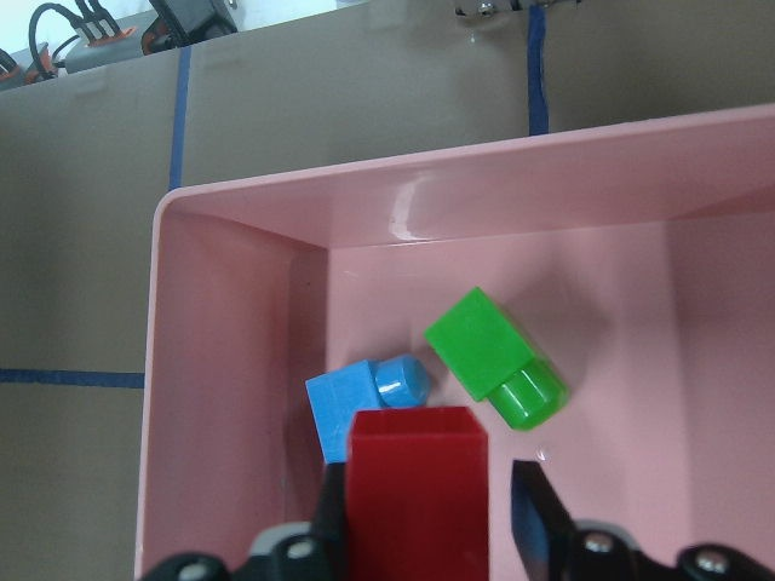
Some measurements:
(1) With respect to the gripper, is the blue block @ <367, 384> located on the left or on the right?
1: left 2: right
Solution: 1: left
(2) How far across, left or right, is the red block @ <415, 495> from the jaws?
Solution: 6 mm left.
(3) How far must I push the gripper forward so the fingertips line up with the blue block @ <367, 384>?
1: 228 mm 2: 122 mm 3: 65 mm 4: 35 mm
Solution: 2: 122 mm
